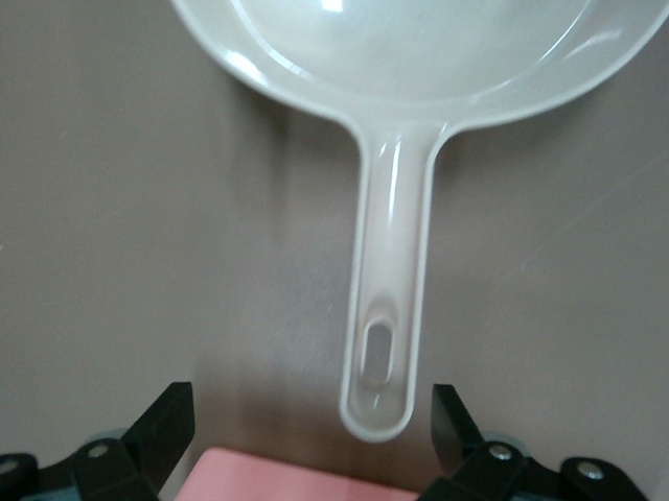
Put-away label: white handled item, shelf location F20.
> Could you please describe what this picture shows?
A glossy white pan-like or scoop-like object with a handle lies on a plain greyish surface, with a pink object at the bottom edge between two black gripper fingers.
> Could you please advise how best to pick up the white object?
Grip it by its handle.
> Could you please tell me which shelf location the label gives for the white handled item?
The label gives shelf location F20.
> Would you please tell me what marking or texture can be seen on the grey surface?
The surface is mostly plain and smooth, with a few faint scratch-like lines.
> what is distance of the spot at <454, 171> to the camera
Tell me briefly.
Close to 0.228 metres.
